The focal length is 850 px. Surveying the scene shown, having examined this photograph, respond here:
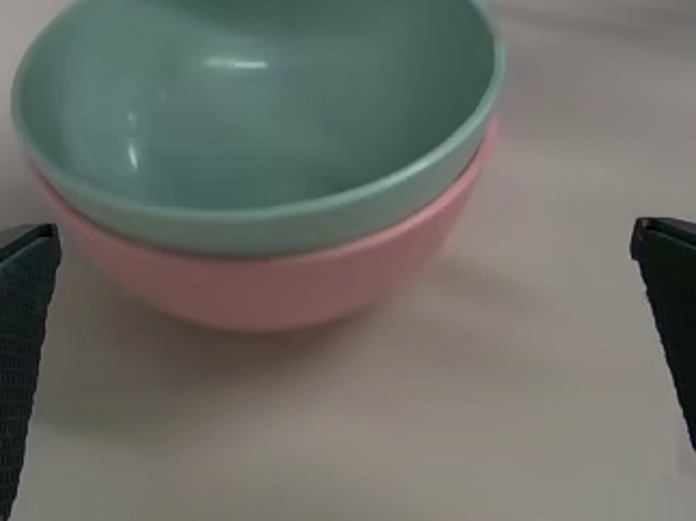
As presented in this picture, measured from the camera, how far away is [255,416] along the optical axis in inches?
9.05

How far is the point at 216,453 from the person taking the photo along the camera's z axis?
0.22m

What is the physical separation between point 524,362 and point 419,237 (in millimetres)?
58

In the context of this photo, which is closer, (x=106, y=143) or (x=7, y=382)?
(x=7, y=382)

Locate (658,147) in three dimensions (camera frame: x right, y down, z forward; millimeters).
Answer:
(110, -41, 310)

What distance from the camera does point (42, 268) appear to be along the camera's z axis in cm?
9.3

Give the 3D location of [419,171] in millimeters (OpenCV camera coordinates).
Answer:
(15, -20, 186)

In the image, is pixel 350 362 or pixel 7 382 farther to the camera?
pixel 350 362

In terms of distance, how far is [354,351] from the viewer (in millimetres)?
244

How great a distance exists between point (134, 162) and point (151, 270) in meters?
0.07

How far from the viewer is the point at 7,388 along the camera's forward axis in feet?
0.27

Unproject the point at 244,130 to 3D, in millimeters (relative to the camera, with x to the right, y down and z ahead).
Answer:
(-33, -42, 267)

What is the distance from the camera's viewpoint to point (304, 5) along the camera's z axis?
0.27 metres

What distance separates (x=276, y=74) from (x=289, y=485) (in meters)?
0.13

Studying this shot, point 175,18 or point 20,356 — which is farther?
point 175,18

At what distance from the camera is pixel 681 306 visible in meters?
0.10

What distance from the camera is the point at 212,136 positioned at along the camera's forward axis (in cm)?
26.3

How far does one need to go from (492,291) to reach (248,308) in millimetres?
84

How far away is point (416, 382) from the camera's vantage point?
0.24 m

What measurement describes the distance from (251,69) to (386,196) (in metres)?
0.11

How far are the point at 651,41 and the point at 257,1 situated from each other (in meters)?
0.18
